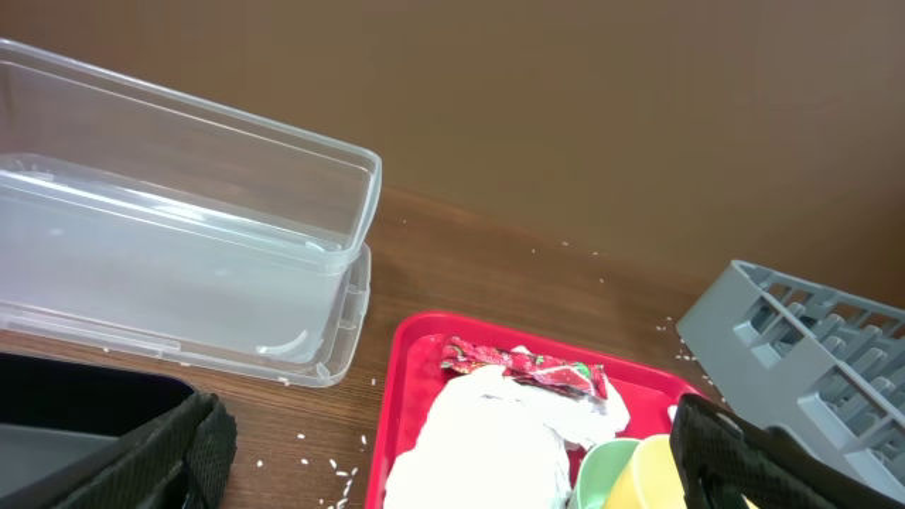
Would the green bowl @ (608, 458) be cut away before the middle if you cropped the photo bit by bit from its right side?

Yes.

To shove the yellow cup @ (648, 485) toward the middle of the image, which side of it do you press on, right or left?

Right.

